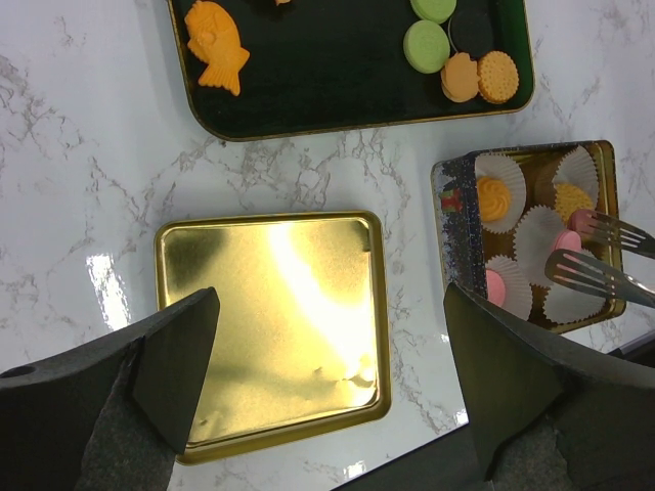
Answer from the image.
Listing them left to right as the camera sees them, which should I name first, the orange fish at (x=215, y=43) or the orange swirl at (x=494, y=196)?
The orange fish.
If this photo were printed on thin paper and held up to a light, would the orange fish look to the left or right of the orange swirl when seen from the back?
Right.
